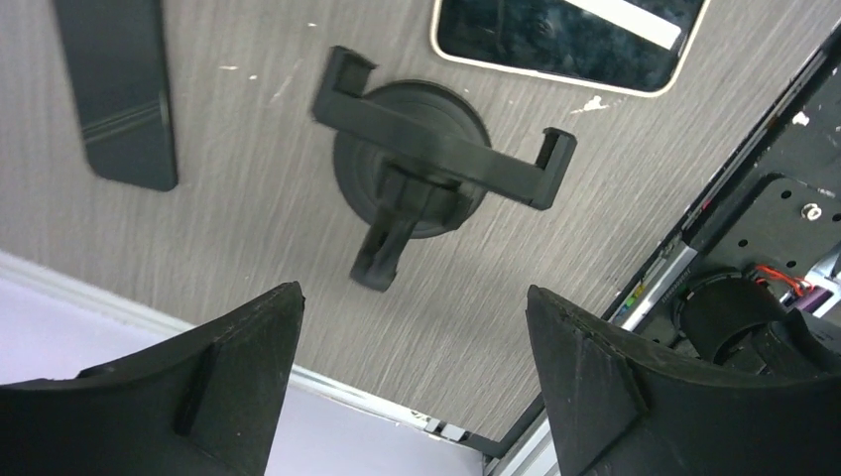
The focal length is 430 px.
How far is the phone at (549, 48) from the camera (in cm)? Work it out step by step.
Physical span ≈ 15.0 cm
Edges: (433, 48), (689, 48)
Span in the image = 689 - 433 = 256 px
Distance = focal length · physical span / span in the image = 430 · 15.0 / 256 = 25.2 cm
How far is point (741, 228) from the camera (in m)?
0.30
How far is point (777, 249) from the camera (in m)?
0.30
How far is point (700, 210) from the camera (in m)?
0.31
